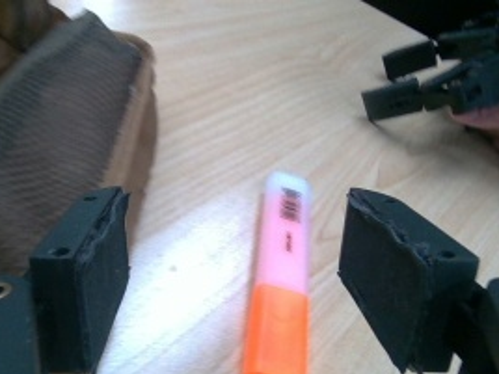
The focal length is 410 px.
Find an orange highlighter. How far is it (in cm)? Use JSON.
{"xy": [278, 330], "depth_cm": 16.4}
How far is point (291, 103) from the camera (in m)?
0.310
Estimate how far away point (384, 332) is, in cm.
9.1
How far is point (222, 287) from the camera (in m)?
0.191
